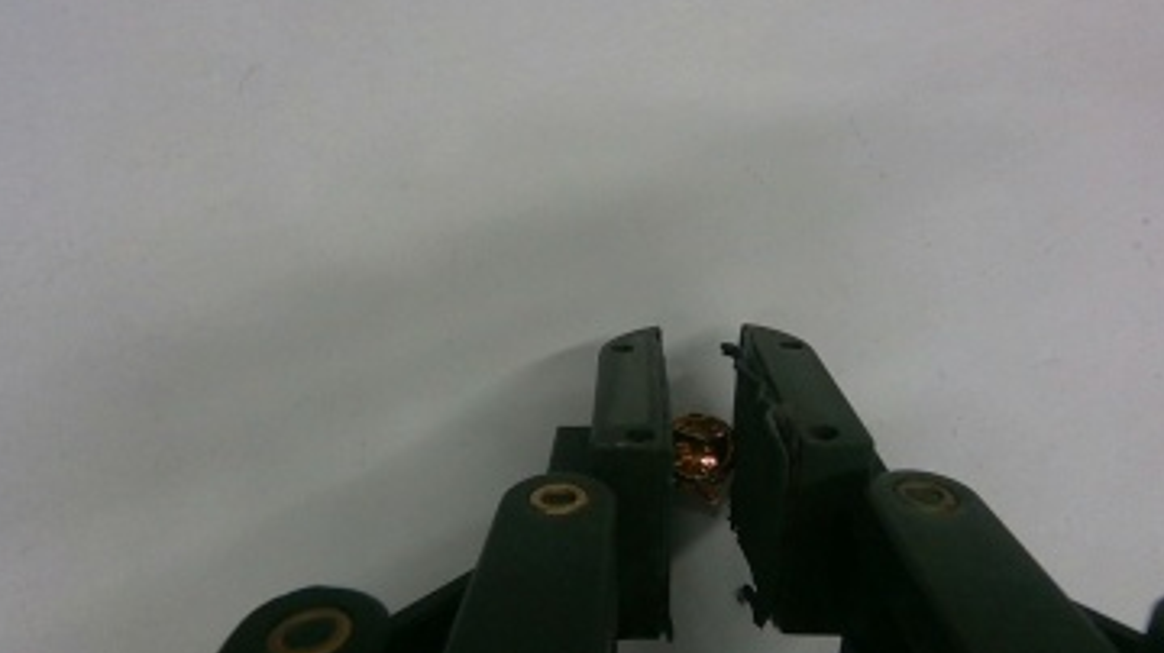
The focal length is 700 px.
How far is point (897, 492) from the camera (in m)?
0.072
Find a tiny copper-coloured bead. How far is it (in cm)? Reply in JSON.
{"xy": [703, 434], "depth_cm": 9.5}
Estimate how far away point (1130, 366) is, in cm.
11.9
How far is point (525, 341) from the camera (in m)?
0.122
